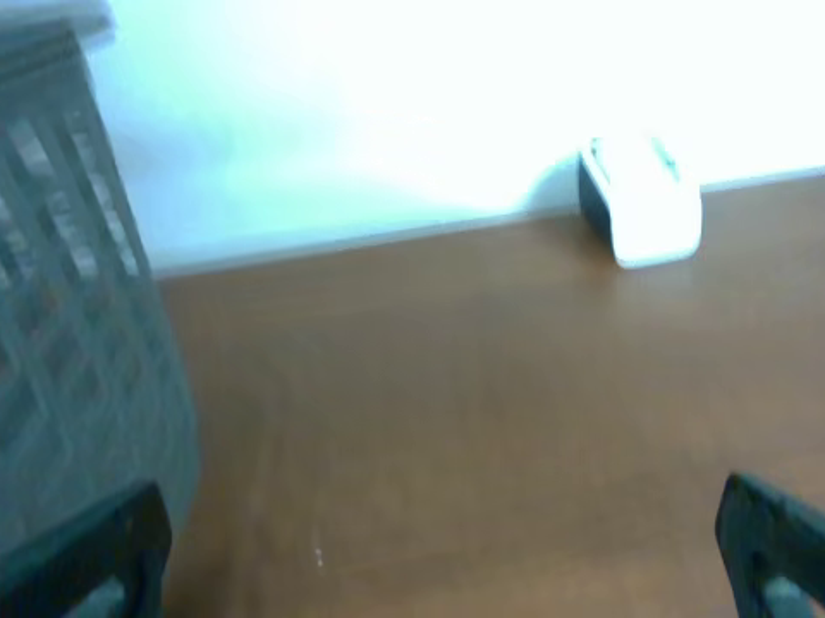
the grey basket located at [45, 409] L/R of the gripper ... left
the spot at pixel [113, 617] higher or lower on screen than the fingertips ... lower
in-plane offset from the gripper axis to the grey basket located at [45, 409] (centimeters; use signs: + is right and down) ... (-15.5, 5.6)
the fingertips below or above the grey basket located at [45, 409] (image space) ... below
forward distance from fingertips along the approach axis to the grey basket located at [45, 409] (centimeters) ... 10.4
